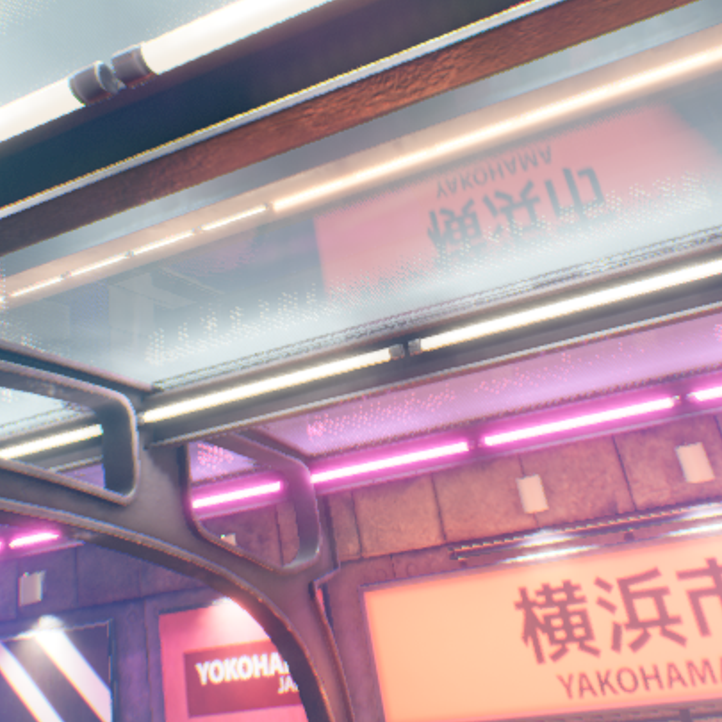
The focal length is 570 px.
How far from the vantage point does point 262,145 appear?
5.33ft

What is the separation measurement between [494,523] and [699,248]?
16.6 feet

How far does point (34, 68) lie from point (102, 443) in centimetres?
985

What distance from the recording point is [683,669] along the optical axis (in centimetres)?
675

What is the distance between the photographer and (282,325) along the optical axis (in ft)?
107

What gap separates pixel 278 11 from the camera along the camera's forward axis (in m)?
1.30

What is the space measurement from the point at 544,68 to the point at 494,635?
1221 cm

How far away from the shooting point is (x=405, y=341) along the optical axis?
4343mm

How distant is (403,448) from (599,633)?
3.03 m

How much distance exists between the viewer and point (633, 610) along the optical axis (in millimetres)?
6958

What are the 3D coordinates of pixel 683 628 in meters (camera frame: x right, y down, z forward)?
(3.60, 2.91, 6.78)

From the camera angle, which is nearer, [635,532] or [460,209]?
[635,532]

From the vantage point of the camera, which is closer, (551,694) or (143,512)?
(143,512)

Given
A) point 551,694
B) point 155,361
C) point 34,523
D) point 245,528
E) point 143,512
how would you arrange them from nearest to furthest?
point 34,523, point 143,512, point 551,694, point 245,528, point 155,361

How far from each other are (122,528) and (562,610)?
17.4ft

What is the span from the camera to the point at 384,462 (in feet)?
23.9

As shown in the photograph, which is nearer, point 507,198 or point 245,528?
point 245,528

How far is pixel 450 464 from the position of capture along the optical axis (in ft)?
23.4

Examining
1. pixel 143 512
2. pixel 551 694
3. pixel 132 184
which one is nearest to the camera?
pixel 132 184

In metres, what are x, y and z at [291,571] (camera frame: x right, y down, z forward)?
(-0.74, 2.20, 6.52)

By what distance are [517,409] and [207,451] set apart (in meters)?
4.85

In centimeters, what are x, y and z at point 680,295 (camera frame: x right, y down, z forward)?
(214, -46, 376)

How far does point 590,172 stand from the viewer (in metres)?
27.9
